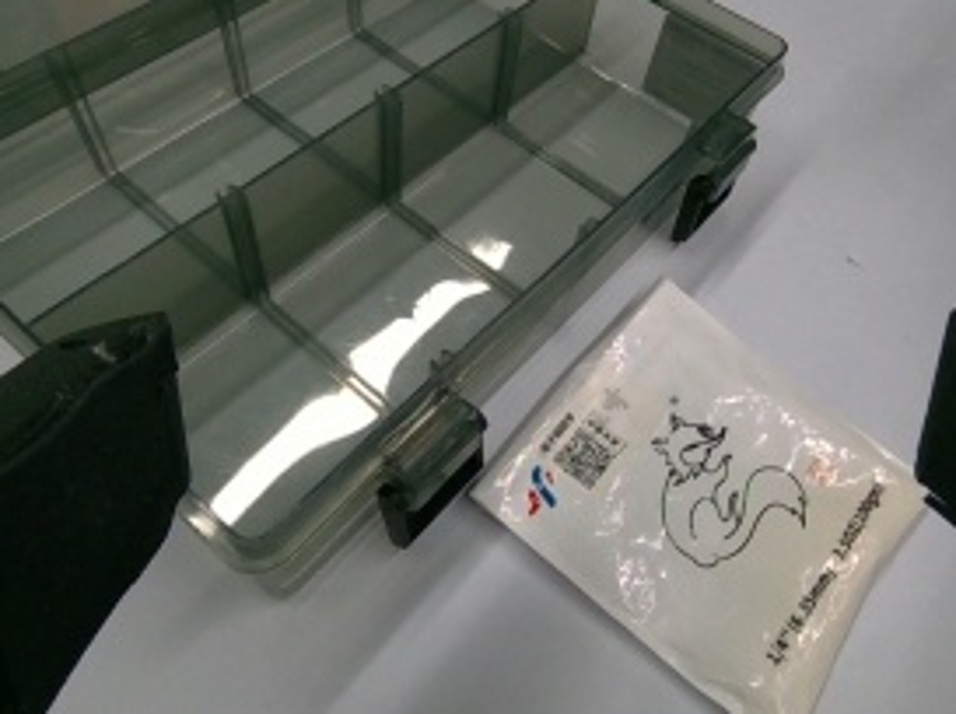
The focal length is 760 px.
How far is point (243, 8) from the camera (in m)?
0.22
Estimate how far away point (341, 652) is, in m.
0.15
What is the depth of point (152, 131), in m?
0.22
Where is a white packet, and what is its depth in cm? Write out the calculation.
Location: (712, 505)
Opposite edges: (566, 378), (849, 618)
Size in pixels = √((849 - 566)² + (618 - 378)²) = 371 px
Actual size ≈ 8.2 cm
Distance = focal length · actual size / size in pixels = 760 · 8.2 / 371 = 16.8 cm
